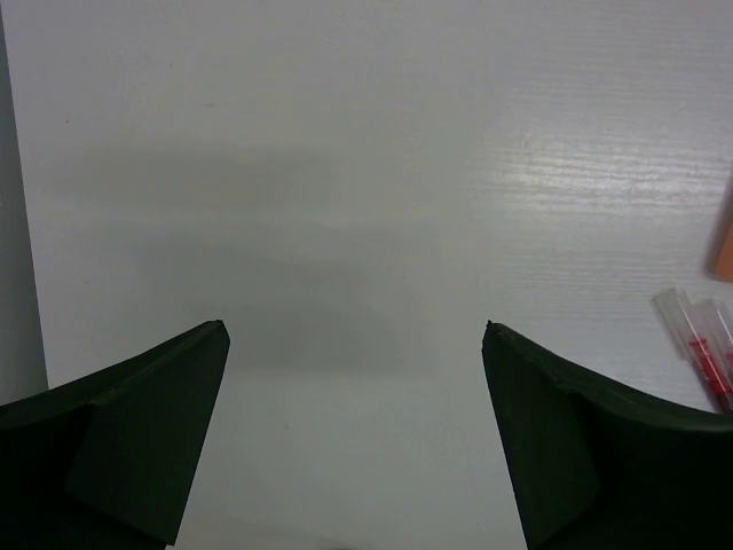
- Quick one: depth of point [472, 152]? In cm, please. Digits only.
= 25.0
- Point [305, 26] is less than 30 cm from camera, true? Return a boolean.
= True
- Find the depth of point [346, 83]. In cm, please. Digits only.
= 25.1
- What's the camera depth reading for point [698, 91]? In cm, please. Digits only.
= 23.1
- Estimate the camera's range to point [329, 96]. In cm, please. Digits only.
= 25.3
